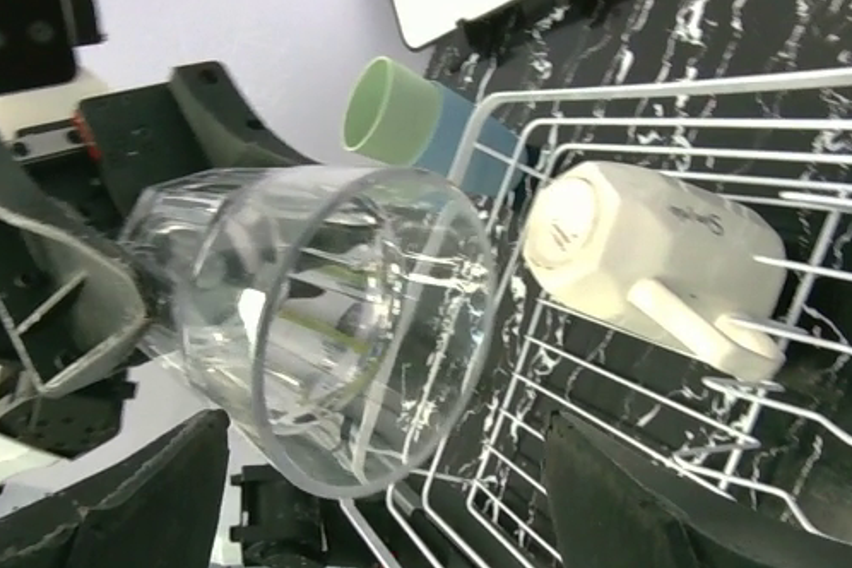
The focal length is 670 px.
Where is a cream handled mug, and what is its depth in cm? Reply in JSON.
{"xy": [639, 250], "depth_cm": 29.8}
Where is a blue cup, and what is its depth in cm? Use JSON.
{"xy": [402, 118], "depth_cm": 51.3}
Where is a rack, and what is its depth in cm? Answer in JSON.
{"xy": [801, 147], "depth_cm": 37.1}
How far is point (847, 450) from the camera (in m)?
0.313
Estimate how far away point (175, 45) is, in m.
0.718
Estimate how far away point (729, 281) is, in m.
0.317
